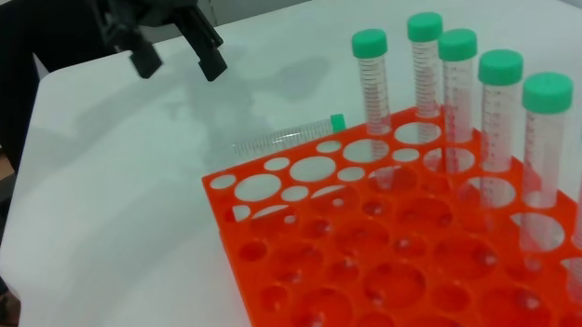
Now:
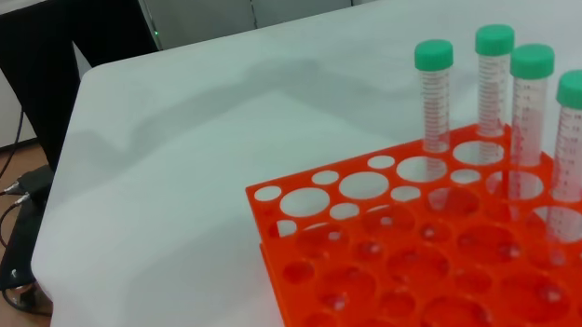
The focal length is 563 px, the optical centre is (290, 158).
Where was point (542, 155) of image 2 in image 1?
[473, 131]
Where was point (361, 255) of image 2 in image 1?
[313, 233]
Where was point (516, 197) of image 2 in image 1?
[453, 171]
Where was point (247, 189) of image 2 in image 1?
[203, 179]
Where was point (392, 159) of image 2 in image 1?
[339, 143]
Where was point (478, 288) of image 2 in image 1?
[415, 253]
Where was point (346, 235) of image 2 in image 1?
[297, 215]
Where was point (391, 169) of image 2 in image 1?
[338, 152]
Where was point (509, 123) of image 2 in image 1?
[443, 103]
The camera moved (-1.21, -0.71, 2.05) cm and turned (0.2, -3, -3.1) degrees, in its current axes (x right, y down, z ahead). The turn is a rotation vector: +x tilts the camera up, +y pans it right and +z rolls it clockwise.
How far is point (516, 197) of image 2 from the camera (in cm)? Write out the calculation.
Match in image 1: (453, 171)
Lens distortion: small
Without the rotation = (453, 171) rotated by (-0.2, 3, 3.1) degrees = (484, 183)
Disparity in x = 484 − 516 = -32 px
Pixels from centre = 484 − 290 = 194 px
Depth = (focal length × move right − pixels from centre × move ahead) ÷ disparity = (563 × (-1.21) − 194 × 2.05) ÷ (-32) = (-681.23 − 397.7) ÷ (-32) = -1078.93 ÷ (-32) = 33.7 cm
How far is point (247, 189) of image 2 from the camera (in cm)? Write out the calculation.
Match in image 1: (203, 179)
Lens distortion: small
Without the rotation = (203, 179) rotated by (-0.2, 3, 3.1) degrees = (232, 177)
Disparity in x = 232 − 247 = -15 px
Pixels from centre = 232 − 290 = -58 px
Depth = (focal length × move right − pixels from centre × move ahead) ÷ disparity = (563 × (-1.21) − (-58) × 2.05) ÷ (-15) = (-681.23 − (-118.9)) ÷ (-15) = -562.33 ÷ (-15) = 37.5 cm
